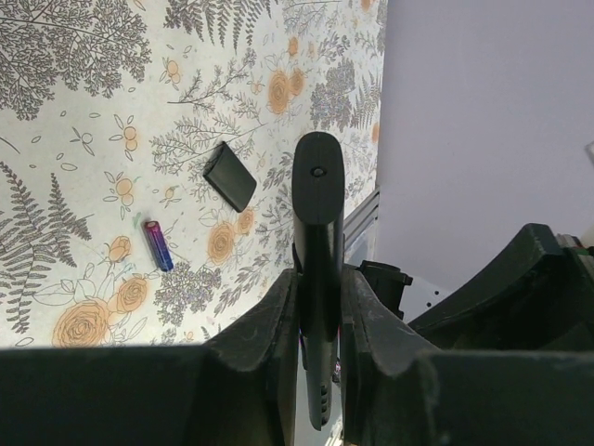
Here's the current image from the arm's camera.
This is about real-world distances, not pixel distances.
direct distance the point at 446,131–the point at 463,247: 24.6 cm
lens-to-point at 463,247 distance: 81.1 cm
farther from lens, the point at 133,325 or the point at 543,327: the point at 133,325
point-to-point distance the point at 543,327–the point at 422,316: 5.6 cm
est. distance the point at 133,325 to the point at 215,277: 9.8 cm
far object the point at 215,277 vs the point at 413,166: the point at 413,166
